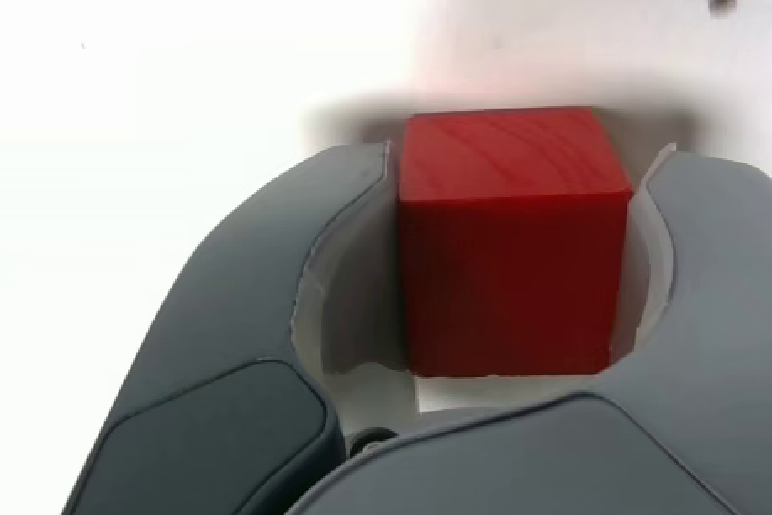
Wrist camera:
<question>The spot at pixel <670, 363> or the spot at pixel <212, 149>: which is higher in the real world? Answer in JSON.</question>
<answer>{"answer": "spot at pixel <670, 363>"}</answer>
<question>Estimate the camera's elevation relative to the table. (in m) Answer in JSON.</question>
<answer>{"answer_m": 0.139}</answer>
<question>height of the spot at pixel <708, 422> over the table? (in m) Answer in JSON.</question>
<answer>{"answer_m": 0.094}</answer>
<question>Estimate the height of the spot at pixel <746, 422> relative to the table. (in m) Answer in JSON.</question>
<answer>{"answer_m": 0.094}</answer>
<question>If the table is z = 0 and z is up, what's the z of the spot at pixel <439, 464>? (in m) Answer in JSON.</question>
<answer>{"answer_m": 0.098}</answer>
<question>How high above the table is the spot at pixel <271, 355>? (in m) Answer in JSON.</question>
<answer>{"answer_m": 0.082}</answer>
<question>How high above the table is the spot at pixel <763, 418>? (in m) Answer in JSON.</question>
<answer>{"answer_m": 0.094}</answer>
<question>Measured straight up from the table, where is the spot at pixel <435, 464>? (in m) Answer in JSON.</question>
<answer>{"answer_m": 0.098}</answer>
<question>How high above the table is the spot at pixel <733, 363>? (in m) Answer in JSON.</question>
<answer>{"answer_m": 0.087}</answer>
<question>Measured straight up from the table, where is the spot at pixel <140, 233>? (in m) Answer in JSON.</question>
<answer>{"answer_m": 0.000}</answer>
